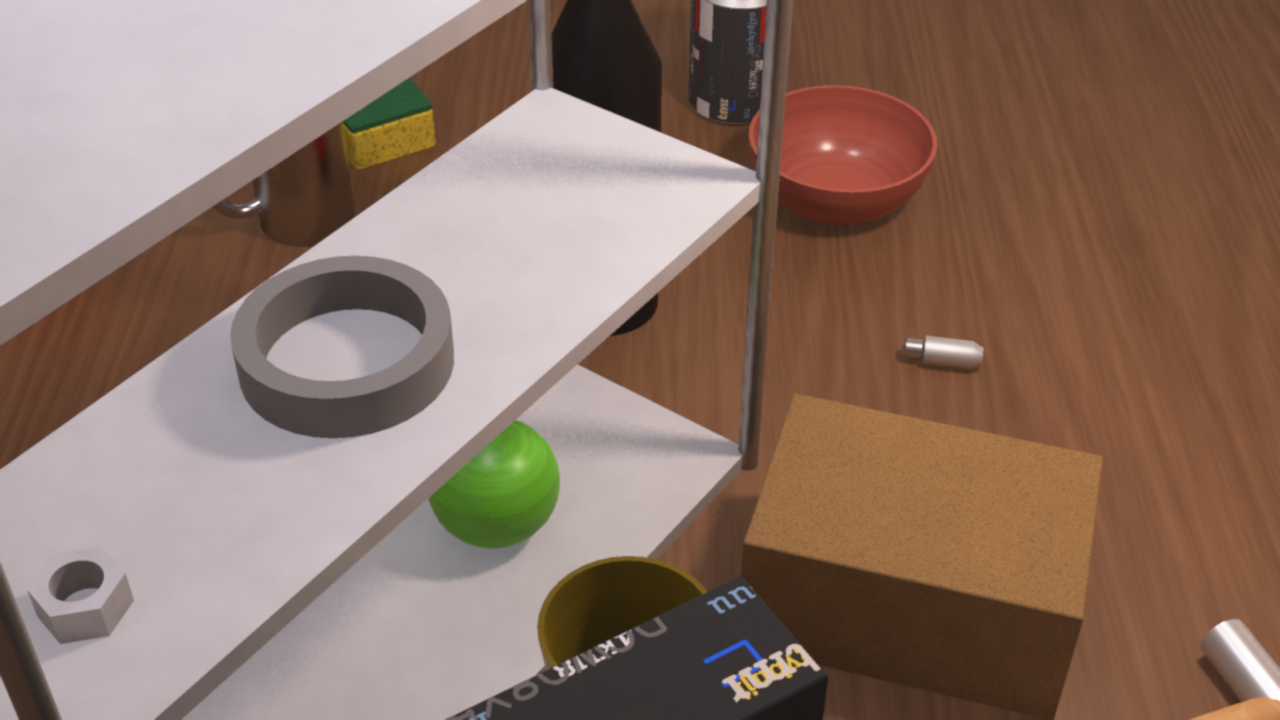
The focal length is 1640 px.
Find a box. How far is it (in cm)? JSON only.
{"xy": [926, 552], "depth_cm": 84.0}
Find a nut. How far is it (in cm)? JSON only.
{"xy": [74, 579], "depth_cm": 64.6}
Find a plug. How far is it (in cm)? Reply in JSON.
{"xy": [944, 352], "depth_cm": 106.0}
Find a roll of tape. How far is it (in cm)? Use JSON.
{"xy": [352, 397], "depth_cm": 70.1}
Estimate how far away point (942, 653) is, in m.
0.856
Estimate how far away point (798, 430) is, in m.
0.906
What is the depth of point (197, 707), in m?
0.856
